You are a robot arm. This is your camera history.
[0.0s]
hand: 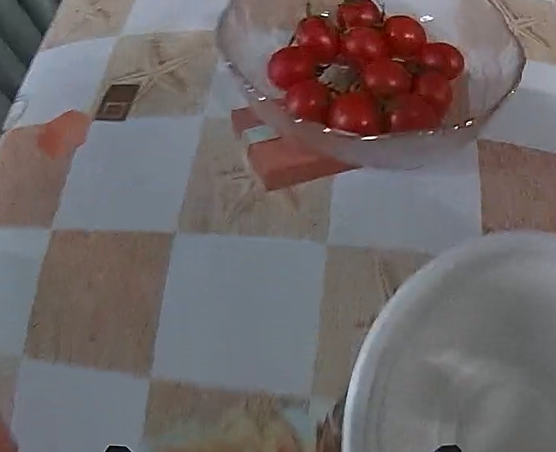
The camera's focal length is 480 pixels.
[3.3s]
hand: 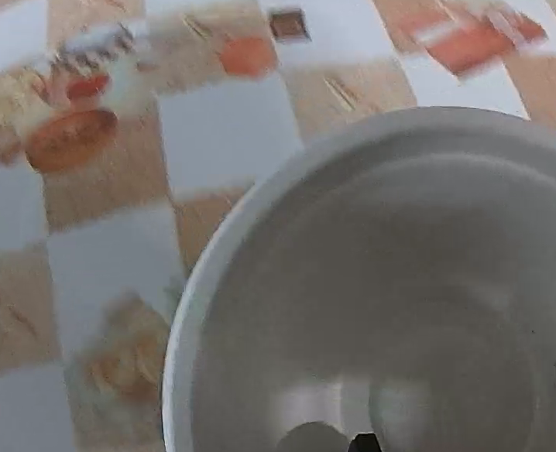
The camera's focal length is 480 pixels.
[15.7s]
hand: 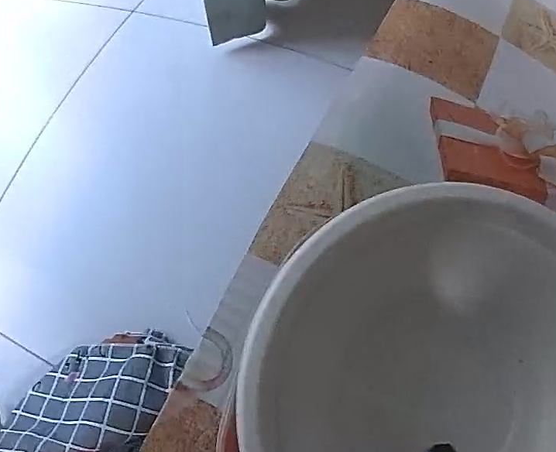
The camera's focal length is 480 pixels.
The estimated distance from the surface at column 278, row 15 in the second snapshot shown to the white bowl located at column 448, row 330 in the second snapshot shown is 23 cm.
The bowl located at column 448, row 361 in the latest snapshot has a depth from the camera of 16 cm.
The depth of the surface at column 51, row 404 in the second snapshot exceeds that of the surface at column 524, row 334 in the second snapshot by 8 cm.
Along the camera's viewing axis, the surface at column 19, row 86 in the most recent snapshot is 93 cm out.
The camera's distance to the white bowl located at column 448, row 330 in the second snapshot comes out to 14 cm.
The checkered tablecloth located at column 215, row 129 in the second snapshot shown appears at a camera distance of 26 cm.
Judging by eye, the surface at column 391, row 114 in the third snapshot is 23 cm from the camera.
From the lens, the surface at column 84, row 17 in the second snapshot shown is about 29 cm away.
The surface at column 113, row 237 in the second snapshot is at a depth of 24 cm.
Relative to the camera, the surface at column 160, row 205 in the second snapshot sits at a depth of 24 cm.
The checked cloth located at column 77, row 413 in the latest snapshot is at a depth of 61 cm.
